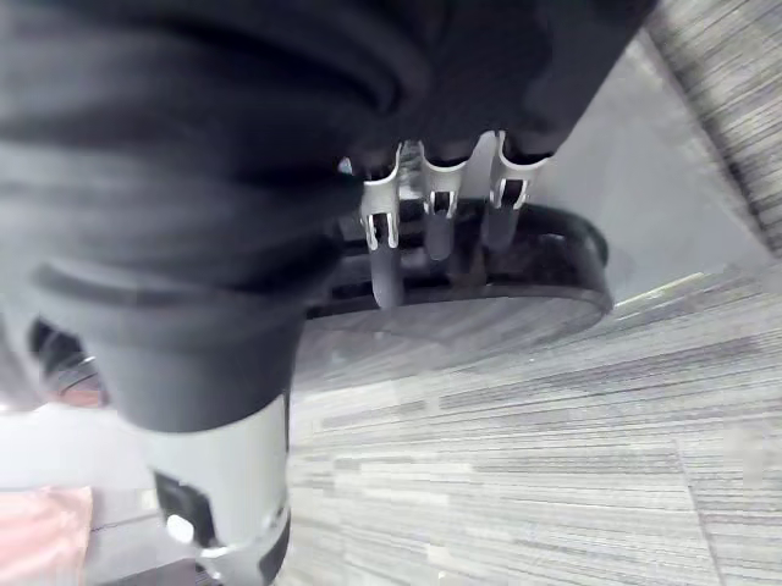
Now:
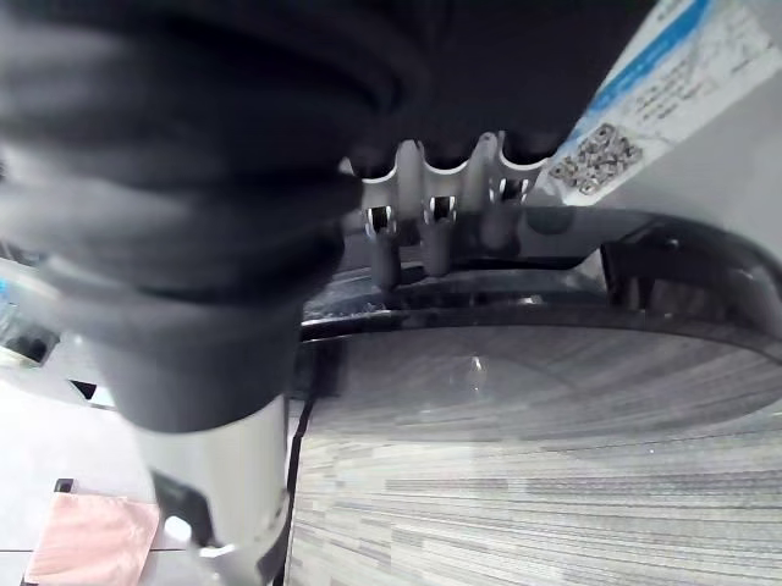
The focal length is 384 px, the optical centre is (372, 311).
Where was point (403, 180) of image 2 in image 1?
hidden
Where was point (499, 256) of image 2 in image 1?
hidden
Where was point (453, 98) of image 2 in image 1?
on the gripper
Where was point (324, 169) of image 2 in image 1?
on the gripper
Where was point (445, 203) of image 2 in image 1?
on the gripper
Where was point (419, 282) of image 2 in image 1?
hidden
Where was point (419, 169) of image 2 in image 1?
hidden
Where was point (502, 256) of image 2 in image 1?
hidden
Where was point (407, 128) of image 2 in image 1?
on the gripper
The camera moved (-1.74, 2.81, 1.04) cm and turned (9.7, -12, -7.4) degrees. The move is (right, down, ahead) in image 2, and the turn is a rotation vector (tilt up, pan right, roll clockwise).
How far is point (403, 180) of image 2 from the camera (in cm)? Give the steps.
Same point in image 1: hidden, so can't triangulate
Depth: about 12.9 cm
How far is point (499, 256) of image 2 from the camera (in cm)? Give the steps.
Same point in image 1: hidden, so can't triangulate
Depth: about 18.1 cm
